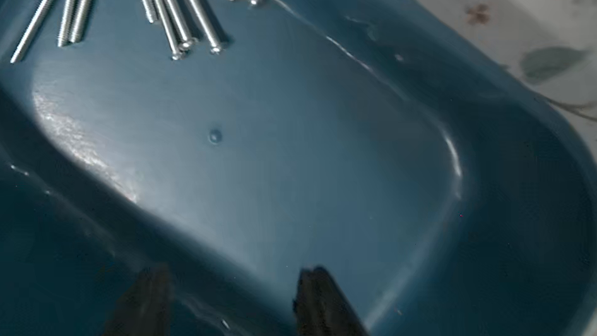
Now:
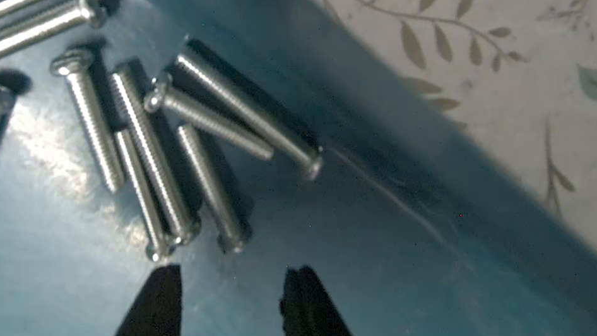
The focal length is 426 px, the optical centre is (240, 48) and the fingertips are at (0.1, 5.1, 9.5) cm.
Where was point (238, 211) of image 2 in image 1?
[217, 29]
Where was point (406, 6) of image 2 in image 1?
out of view
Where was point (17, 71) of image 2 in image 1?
out of view
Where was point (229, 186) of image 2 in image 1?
[211, 16]
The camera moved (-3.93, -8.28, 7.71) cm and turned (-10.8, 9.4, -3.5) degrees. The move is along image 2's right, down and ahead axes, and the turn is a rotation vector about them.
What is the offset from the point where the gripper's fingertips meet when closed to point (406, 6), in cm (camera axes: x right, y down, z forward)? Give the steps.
Match in image 1: out of view, so can't triangulate
Estimated depth ~ 10.8 cm
Right of the camera = (x - centre x) * depth / focal length = (406 - 240) * 10.8 / 426 = 4.2 cm
Down from the camera = (y - centre y) * depth / focal length = (6 - 48) * 10.8 / 426 = -1.1 cm
Offset = (right, down, depth) - fingertips = (4.2, -1.1, 10.8) - (0.1, 5.1, 9.5) = (4.1, -6.2, 1.3) cm
Between the fingers? no
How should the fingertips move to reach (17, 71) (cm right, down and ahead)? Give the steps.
Match in image 1: out of view, so can't triangulate
Estimated depth ~ 9.7 cm
Right of the camera = (x - centre x) * depth / focal length = (17 - 240) * 9.7 / 426 = -5.1 cm
Down from the camera = (y - centre y) * depth / focal length = (71 - 48) * 9.7 / 426 = 0.5 cm
Offset = (right, down, depth) - fingertips = (-5.1, 0.5, 9.7) - (0.1, 5.1, 9.5) = (-5.2, -4.6, 0.2) cm
Between the fingers? no
